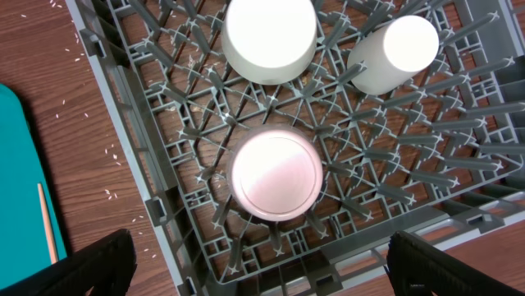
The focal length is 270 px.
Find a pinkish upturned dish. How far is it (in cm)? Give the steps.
Pixel: (277, 174)
Endpoints: (268, 126), (280, 221)
Size in pixels = √((280 - 268)² + (221 - 126)²) = 96 px
Real size ≈ 10.2 cm
Distance = focal length · real size / size in pixels = 270 · 10.2 / 96 = 28.7 cm
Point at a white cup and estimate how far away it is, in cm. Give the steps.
Pixel: (394, 49)
Endpoints: (377, 29), (408, 79)
Size in pixels = √((408 - 377)² + (79 - 29)²) = 59 px
Real size ≈ 6.1 cm
Distance = focal length · real size / size in pixels = 270 · 6.1 / 59 = 27.9 cm
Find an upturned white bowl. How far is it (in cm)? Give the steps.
Pixel: (271, 37)
Endpoints: (221, 42), (315, 42)
Size in pixels = 315 - 221 = 94 px
Real size ≈ 10.3 cm
Distance = focal length · real size / size in pixels = 270 · 10.3 / 94 = 29.6 cm
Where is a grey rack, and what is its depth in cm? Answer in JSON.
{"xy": [164, 205], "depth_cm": 30.2}
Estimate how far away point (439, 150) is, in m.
0.375
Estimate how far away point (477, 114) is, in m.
0.345
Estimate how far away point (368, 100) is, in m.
0.370
